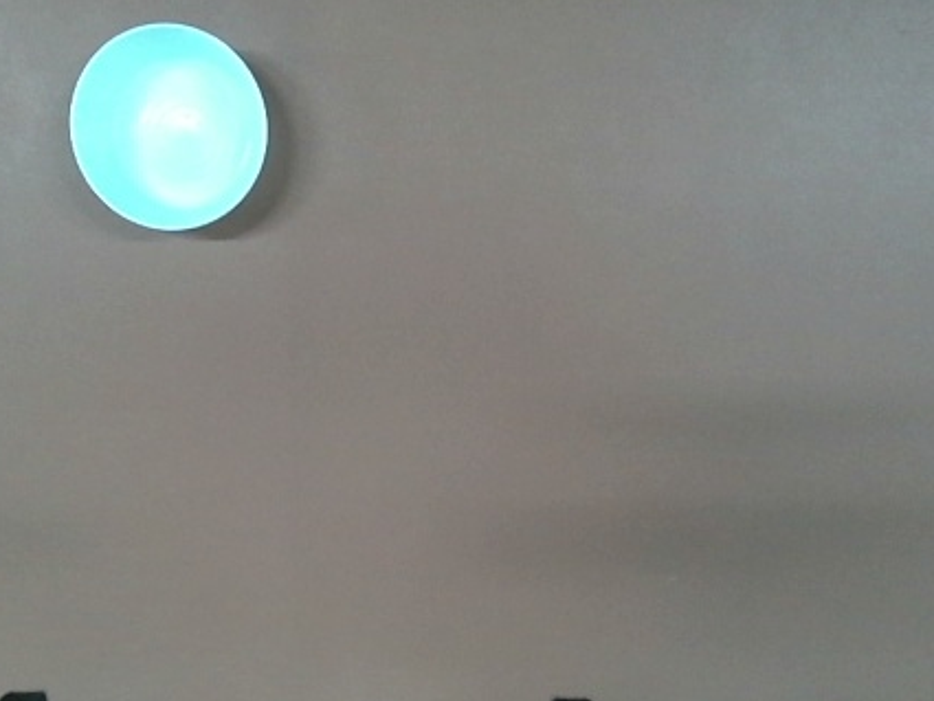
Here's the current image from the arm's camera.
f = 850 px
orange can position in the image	Not in view
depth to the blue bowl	54.3 cm
